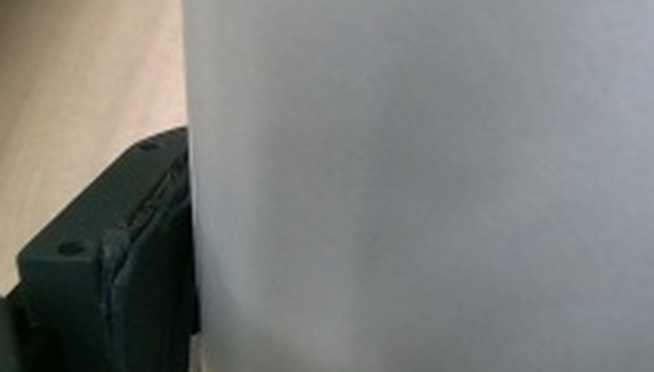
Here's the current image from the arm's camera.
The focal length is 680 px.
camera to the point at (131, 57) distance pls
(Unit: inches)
Roughly 8.0 in.
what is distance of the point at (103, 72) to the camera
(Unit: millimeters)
It's roughly 203 mm from the lens.
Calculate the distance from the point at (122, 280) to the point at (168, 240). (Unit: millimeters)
9 mm or so.
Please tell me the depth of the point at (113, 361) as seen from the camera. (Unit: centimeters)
It's 6.4 cm away.
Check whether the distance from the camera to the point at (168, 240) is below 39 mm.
no
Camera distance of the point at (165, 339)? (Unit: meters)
It's roughly 0.074 m from the lens.
